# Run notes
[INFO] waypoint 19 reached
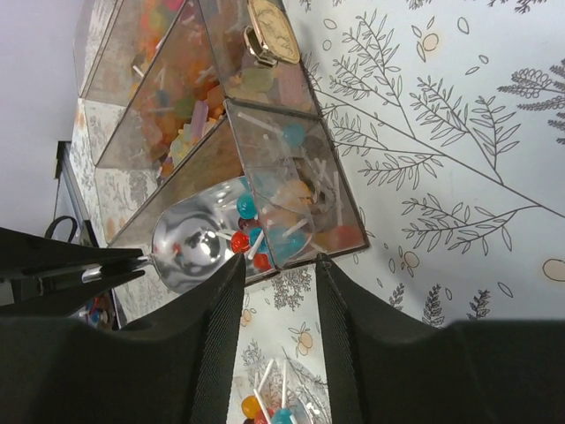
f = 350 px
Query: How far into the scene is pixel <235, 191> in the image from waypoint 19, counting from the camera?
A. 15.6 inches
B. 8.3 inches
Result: B
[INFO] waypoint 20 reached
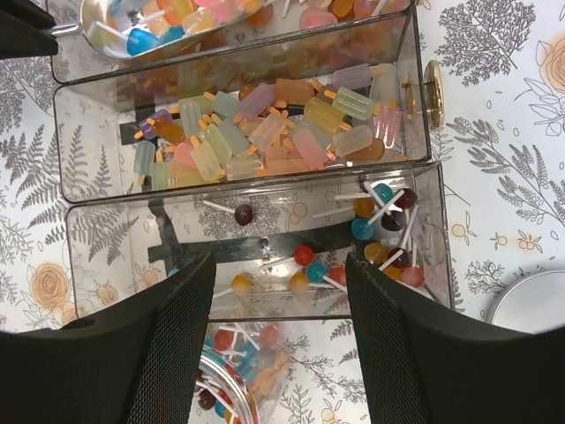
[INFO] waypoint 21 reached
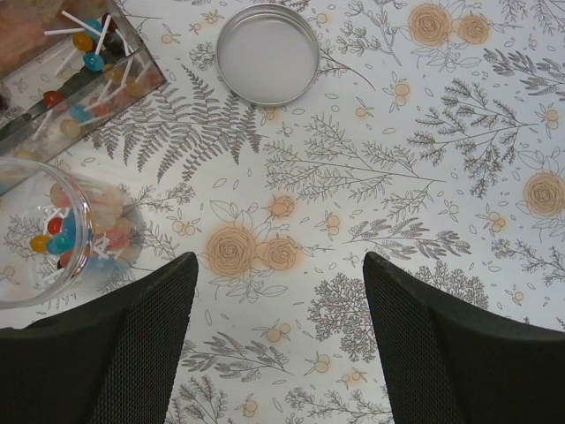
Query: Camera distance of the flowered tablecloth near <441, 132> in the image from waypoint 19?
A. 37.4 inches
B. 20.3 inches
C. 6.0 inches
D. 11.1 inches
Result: C
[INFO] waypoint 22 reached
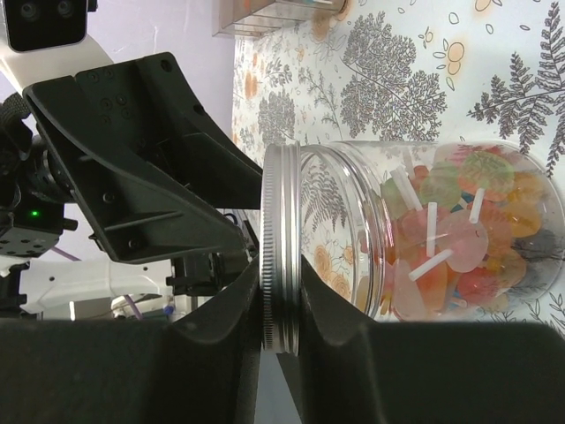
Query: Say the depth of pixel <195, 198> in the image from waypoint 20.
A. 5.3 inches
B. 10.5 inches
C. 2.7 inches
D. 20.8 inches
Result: B
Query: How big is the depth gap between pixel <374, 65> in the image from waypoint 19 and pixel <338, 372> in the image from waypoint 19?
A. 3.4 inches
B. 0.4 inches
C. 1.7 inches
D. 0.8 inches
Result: A
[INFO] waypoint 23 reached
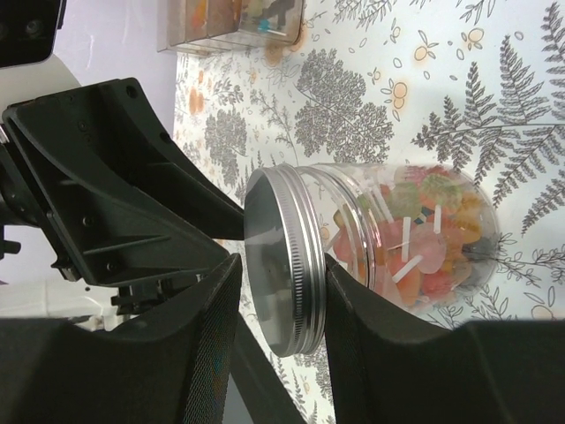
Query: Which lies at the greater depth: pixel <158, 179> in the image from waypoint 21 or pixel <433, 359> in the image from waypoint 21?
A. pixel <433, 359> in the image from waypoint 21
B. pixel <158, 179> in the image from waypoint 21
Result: B
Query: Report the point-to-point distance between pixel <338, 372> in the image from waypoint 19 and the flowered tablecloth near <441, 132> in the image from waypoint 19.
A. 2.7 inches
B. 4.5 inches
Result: B
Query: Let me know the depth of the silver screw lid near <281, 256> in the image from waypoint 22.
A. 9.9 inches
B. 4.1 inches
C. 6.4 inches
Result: B
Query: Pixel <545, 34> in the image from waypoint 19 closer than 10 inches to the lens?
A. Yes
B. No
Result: A
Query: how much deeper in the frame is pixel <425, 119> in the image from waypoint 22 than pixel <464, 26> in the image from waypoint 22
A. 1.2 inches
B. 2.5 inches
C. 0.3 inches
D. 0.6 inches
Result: A
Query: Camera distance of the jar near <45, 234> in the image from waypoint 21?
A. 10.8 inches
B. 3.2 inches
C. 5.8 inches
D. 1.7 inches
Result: A
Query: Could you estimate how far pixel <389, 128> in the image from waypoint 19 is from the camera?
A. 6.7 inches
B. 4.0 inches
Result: A
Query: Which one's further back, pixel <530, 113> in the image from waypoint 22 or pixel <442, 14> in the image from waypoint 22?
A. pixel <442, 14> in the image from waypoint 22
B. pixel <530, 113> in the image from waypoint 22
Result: A
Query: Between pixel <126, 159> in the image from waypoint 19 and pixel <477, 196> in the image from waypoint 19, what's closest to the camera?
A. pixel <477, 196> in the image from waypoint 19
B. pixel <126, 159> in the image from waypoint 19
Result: A
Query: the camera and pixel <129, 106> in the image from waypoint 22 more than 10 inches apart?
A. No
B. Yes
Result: A
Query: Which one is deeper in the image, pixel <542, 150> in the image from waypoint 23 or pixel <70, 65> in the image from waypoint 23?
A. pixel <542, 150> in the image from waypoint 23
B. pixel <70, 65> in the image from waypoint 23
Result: B
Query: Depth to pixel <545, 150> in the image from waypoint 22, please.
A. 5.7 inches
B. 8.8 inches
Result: A
